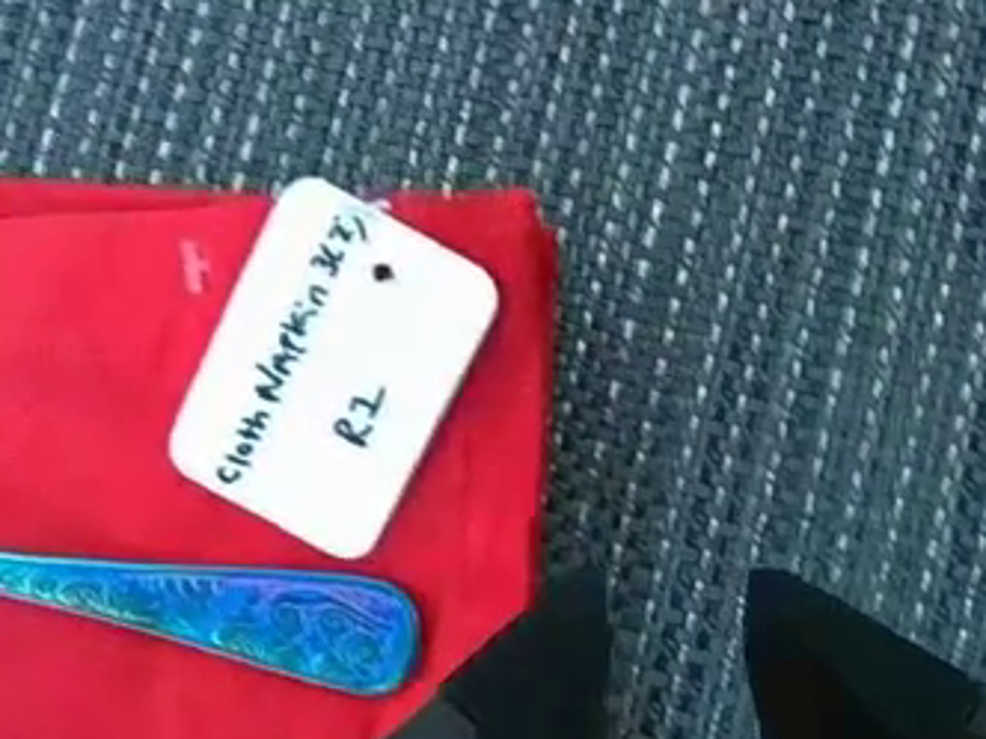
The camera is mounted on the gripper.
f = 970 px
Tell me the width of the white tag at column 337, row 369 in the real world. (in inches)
1.4 inches

